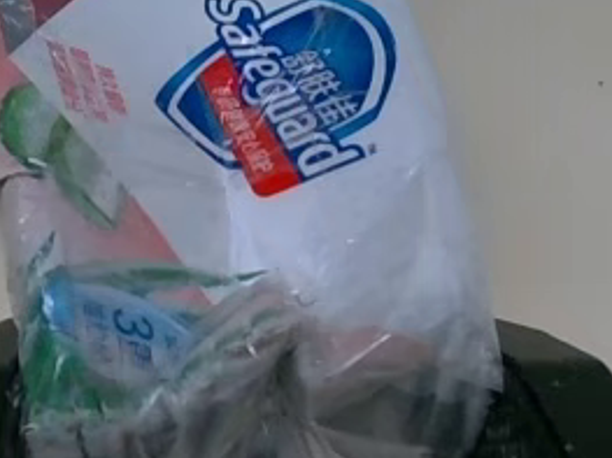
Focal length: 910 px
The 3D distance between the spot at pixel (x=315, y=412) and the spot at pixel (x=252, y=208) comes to 1.9 centimetres.
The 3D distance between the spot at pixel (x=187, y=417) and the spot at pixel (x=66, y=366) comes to 1.1 centimetres.
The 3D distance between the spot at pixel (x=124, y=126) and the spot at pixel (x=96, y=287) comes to 2.0 centimetres.
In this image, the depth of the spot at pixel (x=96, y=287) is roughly 7.7 centimetres.
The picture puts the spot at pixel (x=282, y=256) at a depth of 8.0 centimetres.
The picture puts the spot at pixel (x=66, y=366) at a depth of 7.2 centimetres.
